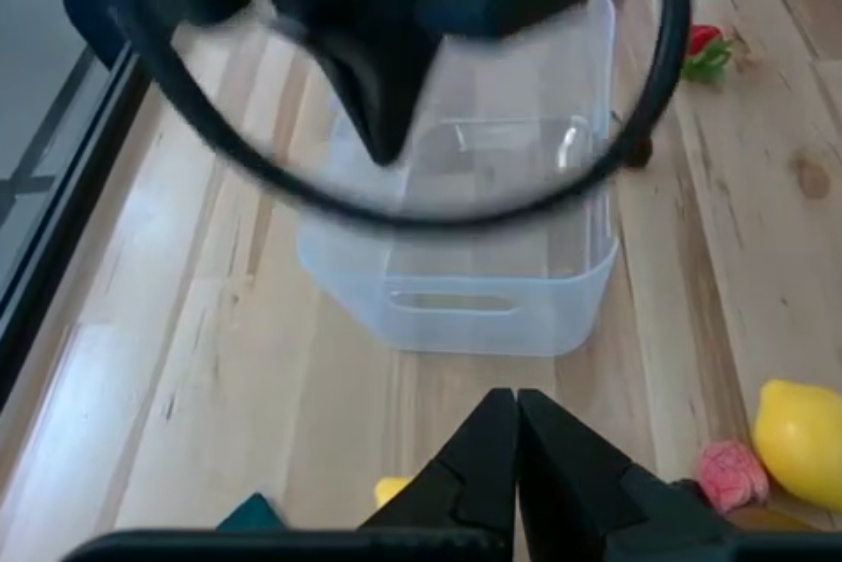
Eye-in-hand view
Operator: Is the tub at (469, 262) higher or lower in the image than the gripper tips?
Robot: higher
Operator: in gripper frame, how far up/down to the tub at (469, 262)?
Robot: down: 2.6 centimetres
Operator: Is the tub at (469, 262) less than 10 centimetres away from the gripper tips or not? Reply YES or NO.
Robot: NO
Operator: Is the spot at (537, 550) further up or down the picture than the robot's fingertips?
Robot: down
